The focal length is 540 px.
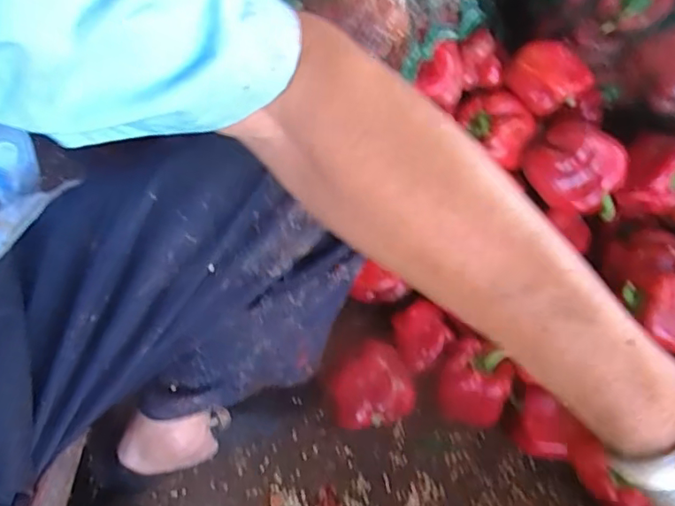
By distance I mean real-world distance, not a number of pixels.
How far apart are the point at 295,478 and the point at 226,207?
16.09 inches

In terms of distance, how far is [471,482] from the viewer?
674mm

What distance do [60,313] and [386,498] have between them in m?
0.449

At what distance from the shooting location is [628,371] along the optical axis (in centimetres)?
22.0

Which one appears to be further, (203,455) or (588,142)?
(588,142)

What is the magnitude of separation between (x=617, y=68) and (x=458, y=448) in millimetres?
564

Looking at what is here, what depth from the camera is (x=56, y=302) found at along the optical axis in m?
0.394

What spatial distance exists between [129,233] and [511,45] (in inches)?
29.80

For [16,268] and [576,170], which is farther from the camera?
[576,170]

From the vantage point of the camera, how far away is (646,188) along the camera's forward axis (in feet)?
2.226

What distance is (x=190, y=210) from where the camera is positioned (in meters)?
0.392

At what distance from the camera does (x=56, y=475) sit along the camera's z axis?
0.484 m

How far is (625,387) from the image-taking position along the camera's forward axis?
0.219 meters

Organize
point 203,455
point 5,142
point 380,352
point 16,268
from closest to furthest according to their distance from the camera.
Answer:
point 16,268 → point 5,142 → point 203,455 → point 380,352

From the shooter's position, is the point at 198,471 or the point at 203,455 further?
the point at 198,471

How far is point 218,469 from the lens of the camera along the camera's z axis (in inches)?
25.71

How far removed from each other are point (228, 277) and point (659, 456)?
0.925 feet

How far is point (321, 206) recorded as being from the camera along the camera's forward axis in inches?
11.28

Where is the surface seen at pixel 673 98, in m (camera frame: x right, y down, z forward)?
(0.426, -0.196, 0.699)

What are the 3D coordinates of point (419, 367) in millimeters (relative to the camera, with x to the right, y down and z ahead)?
(102, 143, 679)

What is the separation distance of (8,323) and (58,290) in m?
0.039

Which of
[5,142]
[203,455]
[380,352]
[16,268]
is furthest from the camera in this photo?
[380,352]

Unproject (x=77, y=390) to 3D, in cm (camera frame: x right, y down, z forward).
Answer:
(-18.5, 9.7, 37.9)
